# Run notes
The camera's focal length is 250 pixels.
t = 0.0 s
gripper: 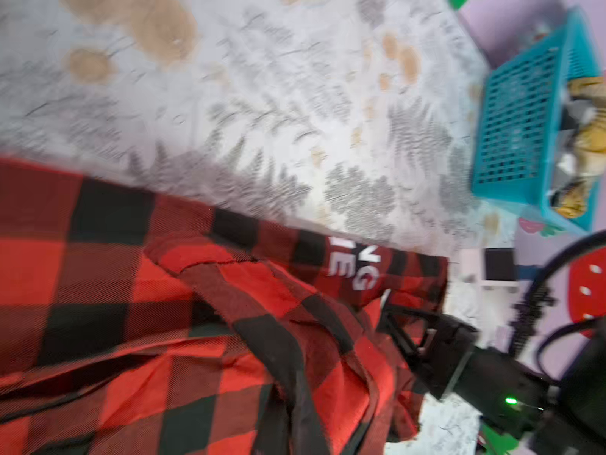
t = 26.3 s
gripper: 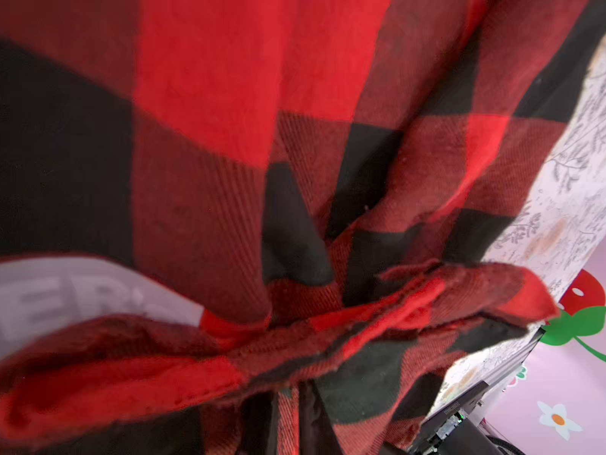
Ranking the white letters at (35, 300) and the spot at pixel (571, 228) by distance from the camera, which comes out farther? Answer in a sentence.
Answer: When the white letters at (35, 300) and the spot at pixel (571, 228) are compared by camera distance, the farther is the spot at pixel (571, 228).
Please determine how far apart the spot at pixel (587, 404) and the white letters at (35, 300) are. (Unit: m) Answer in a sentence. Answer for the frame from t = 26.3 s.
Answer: Between the spot at pixel (587, 404) and the white letters at (35, 300), the distance is 0.747 meters.
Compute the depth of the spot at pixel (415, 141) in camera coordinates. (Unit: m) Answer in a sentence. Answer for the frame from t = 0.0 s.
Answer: From where the picture was taken, the spot at pixel (415, 141) is about 0.349 meters away.
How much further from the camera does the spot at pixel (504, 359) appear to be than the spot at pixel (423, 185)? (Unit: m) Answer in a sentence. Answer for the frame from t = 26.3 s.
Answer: The front-to-back separation from the spot at pixel (423, 185) back to the spot at pixel (504, 359) is 0.344 meters.
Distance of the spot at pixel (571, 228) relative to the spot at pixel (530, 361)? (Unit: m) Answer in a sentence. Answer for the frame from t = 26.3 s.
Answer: The spot at pixel (530, 361) and the spot at pixel (571, 228) sit about 0.389 meters from each other.
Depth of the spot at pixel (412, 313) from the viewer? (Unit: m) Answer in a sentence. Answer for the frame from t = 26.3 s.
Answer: The spot at pixel (412, 313) lies at roughly 0.093 meters from the camera.
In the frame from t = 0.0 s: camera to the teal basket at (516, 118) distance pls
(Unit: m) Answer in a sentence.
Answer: From the lens, the teal basket at (516, 118) is about 0.388 meters away.
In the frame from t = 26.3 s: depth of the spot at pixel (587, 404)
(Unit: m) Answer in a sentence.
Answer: Judging by eye, the spot at pixel (587, 404) is 0.461 meters from the camera.
